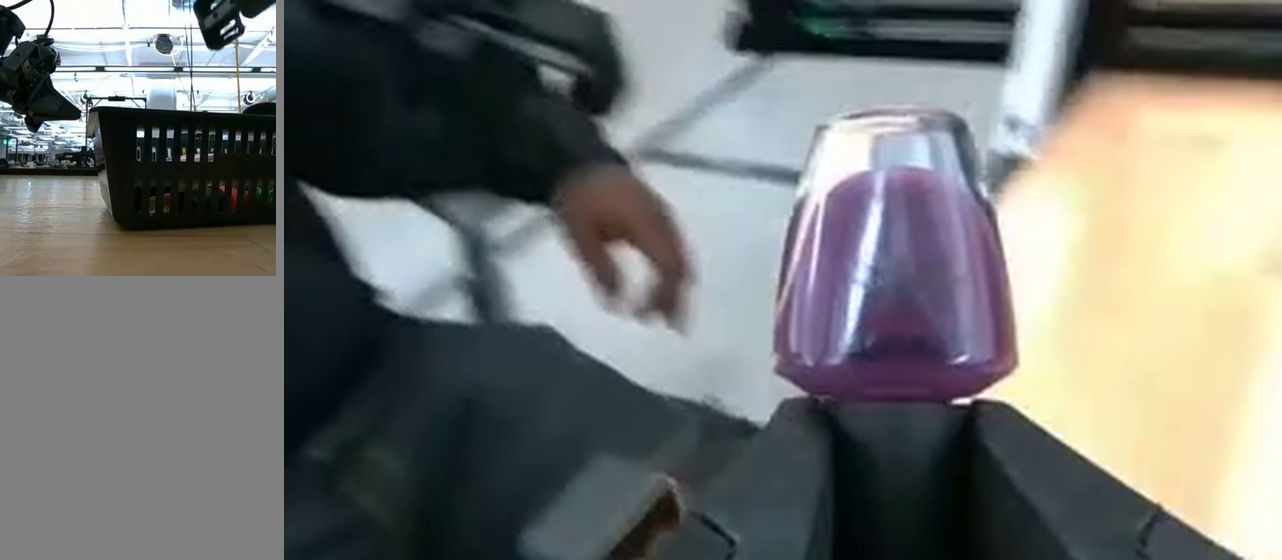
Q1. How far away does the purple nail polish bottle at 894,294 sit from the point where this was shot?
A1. The estimated depth of the purple nail polish bottle at 894,294 from the camera is 92 millimeters.

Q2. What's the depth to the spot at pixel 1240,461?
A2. Looking through the camera, the spot at pixel 1240,461 is about 300 millimeters away.

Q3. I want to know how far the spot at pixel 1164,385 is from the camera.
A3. The distance between the lens and the spot at pixel 1164,385 is 335 millimeters.

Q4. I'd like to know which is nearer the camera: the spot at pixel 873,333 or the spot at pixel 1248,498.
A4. Between the spot at pixel 873,333 and the spot at pixel 1248,498, the one more in the foreground is the spot at pixel 873,333.

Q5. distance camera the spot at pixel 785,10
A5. In camera coordinates, the spot at pixel 785,10 has a depth of 666 millimeters.

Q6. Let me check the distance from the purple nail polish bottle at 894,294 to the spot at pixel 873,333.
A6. Measured point to point, the purple nail polish bottle at 894,294 and the spot at pixel 873,333 are 4 millimeters apart.

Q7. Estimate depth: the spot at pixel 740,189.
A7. The distance from the camera to the spot at pixel 740,189 is 2333 millimeters.

